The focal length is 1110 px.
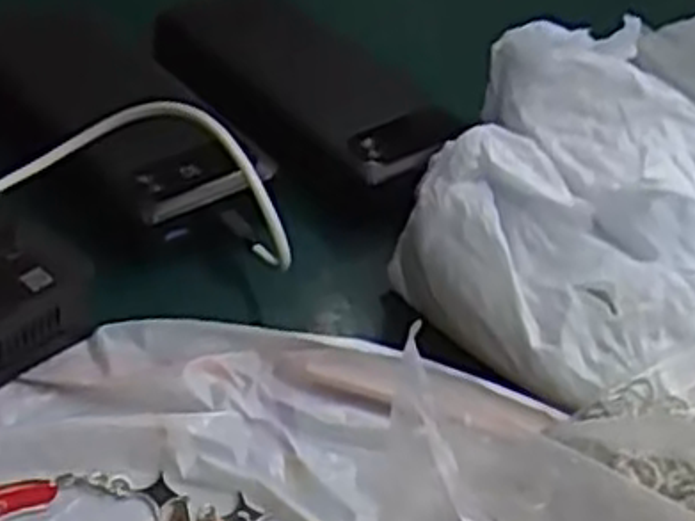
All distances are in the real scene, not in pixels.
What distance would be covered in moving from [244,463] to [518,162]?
0.145 m

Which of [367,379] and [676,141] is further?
[676,141]

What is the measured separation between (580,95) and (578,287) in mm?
89

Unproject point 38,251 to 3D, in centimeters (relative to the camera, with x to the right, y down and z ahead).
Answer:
(-10.7, -0.3, 37.5)

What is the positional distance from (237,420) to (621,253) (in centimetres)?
15.1

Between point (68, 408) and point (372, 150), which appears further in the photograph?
point (372, 150)

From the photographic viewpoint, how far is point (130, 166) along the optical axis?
422 mm

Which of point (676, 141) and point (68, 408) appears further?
point (676, 141)

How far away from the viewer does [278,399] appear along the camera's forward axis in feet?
1.240

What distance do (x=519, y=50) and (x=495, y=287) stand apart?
0.132 meters

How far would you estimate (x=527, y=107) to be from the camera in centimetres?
45.5

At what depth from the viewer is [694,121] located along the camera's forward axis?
44.2 cm

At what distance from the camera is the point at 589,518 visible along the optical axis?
328 millimetres

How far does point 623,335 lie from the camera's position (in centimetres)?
38.7

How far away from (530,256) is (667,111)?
82 mm

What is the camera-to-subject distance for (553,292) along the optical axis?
39.5 cm

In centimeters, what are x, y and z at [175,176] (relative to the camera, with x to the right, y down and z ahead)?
(-6.7, -3.2, 43.0)

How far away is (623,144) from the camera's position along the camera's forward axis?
0.434 meters

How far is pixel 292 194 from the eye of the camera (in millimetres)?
455

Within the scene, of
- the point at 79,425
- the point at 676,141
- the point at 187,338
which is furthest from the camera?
the point at 676,141

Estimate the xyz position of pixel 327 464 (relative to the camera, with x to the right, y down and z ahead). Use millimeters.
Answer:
(-7, 68, 367)

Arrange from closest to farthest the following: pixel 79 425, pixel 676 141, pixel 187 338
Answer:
1. pixel 79 425
2. pixel 187 338
3. pixel 676 141

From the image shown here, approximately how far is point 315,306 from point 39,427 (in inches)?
5.25
